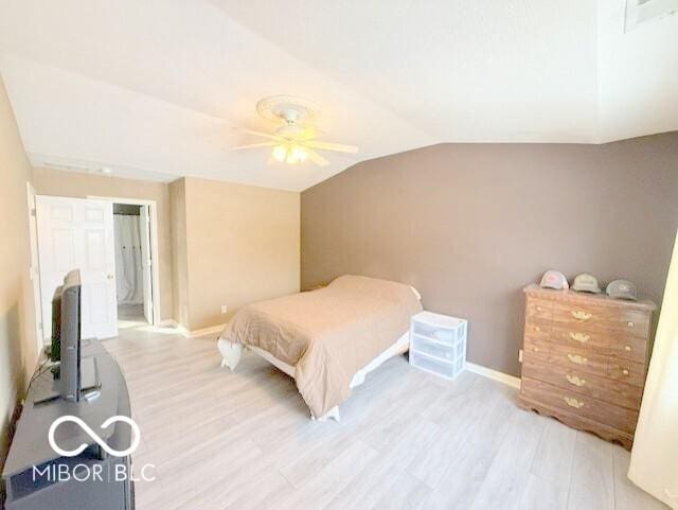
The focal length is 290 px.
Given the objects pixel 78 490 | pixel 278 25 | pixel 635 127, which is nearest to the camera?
pixel 78 490

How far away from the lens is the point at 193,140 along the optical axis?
2.96 metres

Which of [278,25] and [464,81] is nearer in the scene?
[278,25]

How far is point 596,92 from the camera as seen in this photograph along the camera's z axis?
5.12 ft

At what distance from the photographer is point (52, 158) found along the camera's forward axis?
298cm

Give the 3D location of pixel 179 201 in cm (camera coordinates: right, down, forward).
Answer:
(-220, -73, 399)

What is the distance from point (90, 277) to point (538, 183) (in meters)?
5.32

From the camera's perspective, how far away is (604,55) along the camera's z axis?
124cm

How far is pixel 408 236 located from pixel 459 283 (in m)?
0.82

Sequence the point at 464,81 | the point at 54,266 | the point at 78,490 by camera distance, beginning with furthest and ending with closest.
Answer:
the point at 54,266 > the point at 464,81 > the point at 78,490

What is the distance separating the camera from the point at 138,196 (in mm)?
4102

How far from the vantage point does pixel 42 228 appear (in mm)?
3430

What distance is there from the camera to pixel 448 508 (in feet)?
5.19

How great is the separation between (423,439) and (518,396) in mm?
1069

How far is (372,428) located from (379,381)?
28.2 inches

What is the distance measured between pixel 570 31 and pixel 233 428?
2.96 meters

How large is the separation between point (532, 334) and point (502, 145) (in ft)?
5.84

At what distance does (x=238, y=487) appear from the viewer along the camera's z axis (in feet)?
5.56

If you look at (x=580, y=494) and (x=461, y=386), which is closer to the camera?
(x=580, y=494)

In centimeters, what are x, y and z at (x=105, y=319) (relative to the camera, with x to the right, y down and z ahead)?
(-317, 88, 393)

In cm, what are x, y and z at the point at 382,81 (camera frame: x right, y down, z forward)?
(27, -105, 175)

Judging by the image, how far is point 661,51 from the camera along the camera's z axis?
1180 mm

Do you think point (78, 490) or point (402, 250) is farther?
point (402, 250)
